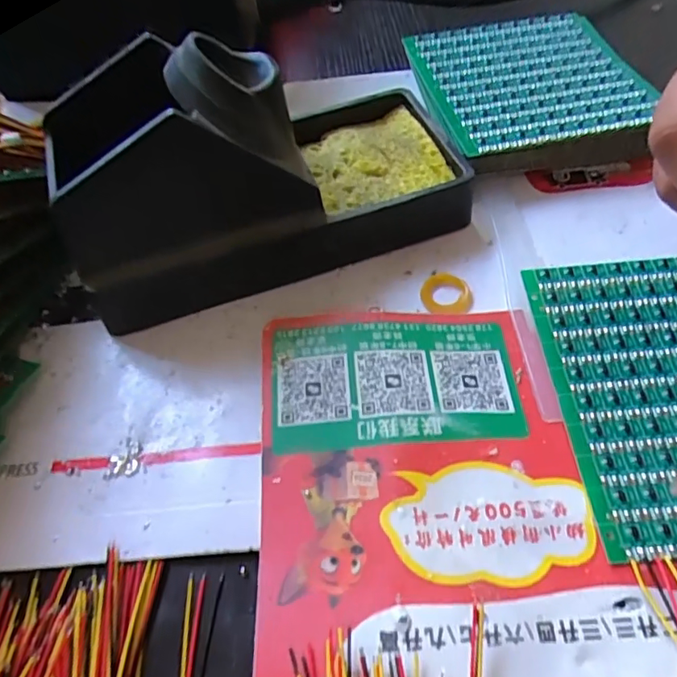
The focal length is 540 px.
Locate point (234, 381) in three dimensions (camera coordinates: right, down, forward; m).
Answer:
(-0.036, 0.015, 0.187)

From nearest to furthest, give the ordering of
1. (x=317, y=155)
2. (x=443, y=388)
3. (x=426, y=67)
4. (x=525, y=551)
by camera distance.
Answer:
(x=525, y=551)
(x=443, y=388)
(x=317, y=155)
(x=426, y=67)

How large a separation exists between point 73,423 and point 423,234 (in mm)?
149

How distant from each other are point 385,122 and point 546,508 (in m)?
0.175

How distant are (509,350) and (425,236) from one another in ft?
0.203

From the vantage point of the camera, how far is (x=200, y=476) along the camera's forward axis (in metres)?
0.169

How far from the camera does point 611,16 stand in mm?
345

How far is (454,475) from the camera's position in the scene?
0.160 meters

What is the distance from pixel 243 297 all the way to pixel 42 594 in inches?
4.56

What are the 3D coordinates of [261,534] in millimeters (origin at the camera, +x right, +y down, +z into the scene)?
(-22, 57, 156)

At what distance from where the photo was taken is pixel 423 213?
0.691 feet

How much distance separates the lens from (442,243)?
22.3 cm

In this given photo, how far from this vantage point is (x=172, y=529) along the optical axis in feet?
0.524

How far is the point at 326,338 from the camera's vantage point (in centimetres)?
18.6

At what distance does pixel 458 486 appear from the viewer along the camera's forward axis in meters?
0.159

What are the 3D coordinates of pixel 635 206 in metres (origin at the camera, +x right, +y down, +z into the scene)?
(0.125, -0.055, 0.225)

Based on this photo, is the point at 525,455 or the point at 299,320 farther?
the point at 299,320

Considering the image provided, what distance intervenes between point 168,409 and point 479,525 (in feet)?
0.350

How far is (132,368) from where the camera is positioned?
19.4 cm

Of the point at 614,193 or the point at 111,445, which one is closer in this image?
the point at 111,445

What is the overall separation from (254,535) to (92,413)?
0.074 meters

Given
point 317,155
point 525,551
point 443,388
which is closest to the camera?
point 525,551

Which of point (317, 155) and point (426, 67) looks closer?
point (317, 155)
